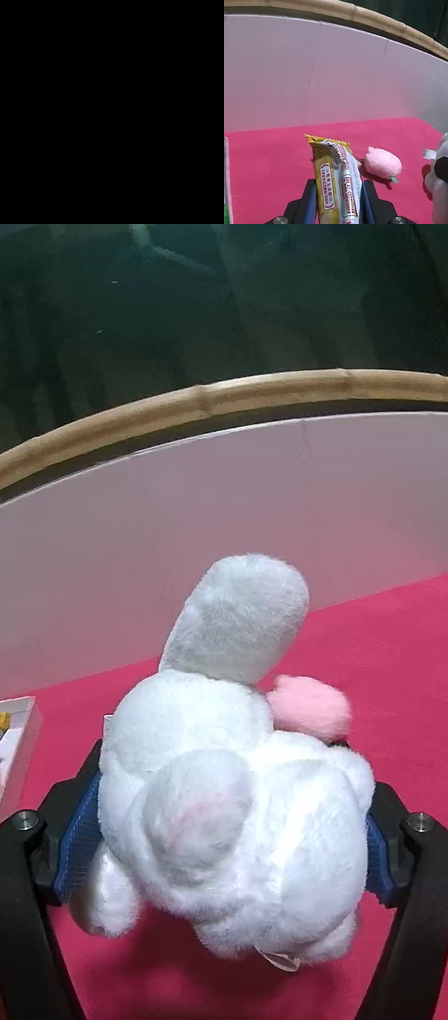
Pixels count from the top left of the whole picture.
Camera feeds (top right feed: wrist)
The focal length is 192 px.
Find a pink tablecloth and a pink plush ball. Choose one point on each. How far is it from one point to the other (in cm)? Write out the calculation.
Pink tablecloth: at (279, 168), depth ≈ 32.8 cm
Pink plush ball: at (383, 165), depth ≈ 34.6 cm
Gap across the image ≈ 18.9 cm
Depth gap = 34.6 - 32.8 = 1.8 cm
Distance = sqrt(gap across the image^2 + depth gap^2) = sqrt(18.9^2 + 1.8^2) = 19.0 cm
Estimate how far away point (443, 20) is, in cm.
63.2
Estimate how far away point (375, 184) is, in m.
0.346
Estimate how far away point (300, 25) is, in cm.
33.4
